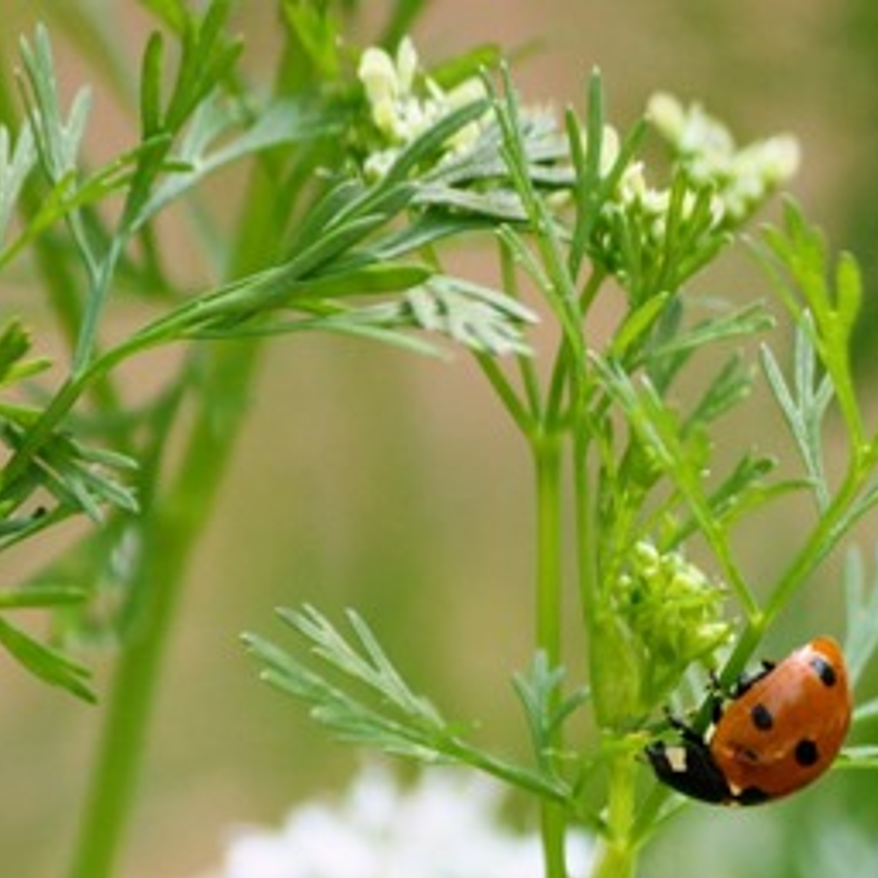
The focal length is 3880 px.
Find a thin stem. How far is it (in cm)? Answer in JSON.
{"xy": [145, 680], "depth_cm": 18.0}
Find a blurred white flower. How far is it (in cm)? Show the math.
Position in the image: (396, 852)
Edge pixels: (228, 859), (588, 841)
Size in the image = sqrt((588 - 228)^2 + (859 - 841)^2) = 360 px
Actual size ≈ 1.9 cm
Depth = focal length * actual size / size in the image = 3880 * 1.9 / 360 = 20.5 cm
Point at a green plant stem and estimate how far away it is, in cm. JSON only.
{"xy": [553, 649], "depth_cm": 14.6}
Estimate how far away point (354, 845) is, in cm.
20.2
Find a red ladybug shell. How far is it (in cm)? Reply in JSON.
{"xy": [766, 732], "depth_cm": 14.6}
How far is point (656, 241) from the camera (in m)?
0.145
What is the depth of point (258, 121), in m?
0.164
